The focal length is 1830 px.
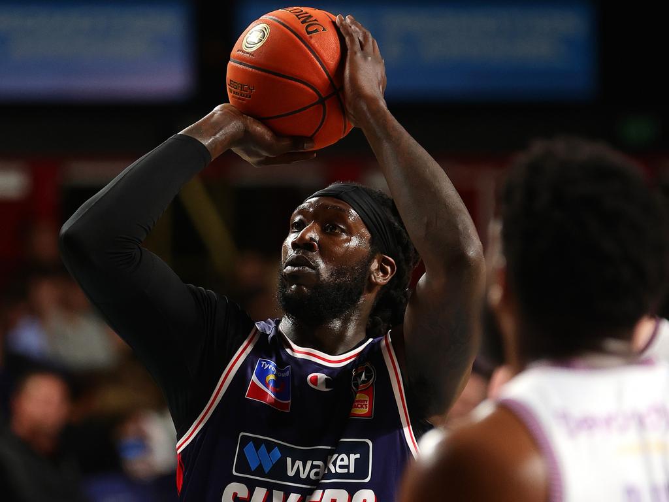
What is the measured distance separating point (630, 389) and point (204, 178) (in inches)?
607

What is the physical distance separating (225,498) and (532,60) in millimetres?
13054

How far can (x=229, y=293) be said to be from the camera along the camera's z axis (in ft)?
51.9

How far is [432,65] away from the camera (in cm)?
1734

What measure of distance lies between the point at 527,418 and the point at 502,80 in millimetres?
14687

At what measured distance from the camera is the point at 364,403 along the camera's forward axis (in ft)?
16.3

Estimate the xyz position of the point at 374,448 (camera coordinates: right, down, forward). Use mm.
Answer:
(104, 518, 4816)

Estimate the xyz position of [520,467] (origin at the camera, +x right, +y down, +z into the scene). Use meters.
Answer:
(0.28, 0.33, 2.76)

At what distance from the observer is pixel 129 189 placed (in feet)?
15.8

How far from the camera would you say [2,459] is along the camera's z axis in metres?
9.59

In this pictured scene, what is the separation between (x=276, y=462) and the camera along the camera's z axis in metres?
4.80

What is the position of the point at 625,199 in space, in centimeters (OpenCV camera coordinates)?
(47, -8, 295)

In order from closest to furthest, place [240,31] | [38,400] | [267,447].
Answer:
[267,447] → [38,400] → [240,31]

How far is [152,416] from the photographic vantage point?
1198 cm

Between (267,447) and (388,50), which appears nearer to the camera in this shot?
(267,447)

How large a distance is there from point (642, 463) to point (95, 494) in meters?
7.97

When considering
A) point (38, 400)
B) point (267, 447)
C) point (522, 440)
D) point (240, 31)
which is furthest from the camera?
point (240, 31)

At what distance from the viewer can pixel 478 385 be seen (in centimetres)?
964

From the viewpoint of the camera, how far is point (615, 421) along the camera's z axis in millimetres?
2914

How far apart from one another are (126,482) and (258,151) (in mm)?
5557

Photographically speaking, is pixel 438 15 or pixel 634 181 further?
pixel 438 15

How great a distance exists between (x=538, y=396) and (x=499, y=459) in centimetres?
17
